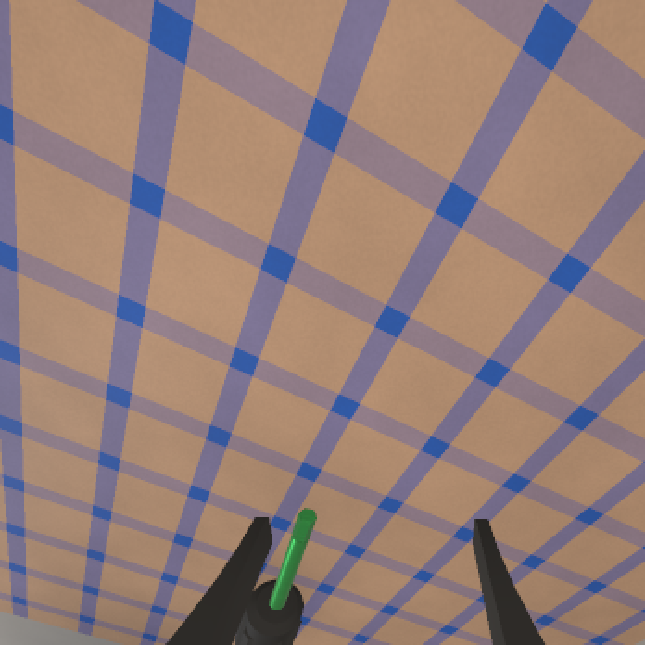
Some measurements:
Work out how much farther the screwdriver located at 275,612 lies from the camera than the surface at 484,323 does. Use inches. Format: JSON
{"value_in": 1.7}

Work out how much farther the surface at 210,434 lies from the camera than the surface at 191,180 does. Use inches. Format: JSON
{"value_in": 1.1}

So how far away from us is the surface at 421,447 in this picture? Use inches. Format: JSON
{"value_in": 4.3}

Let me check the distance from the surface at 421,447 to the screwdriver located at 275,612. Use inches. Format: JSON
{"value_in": 3.4}

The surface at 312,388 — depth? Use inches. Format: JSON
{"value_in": 4.3}

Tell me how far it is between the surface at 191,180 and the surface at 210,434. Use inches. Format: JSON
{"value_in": 2.7}

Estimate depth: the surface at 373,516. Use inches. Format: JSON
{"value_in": 4.9}

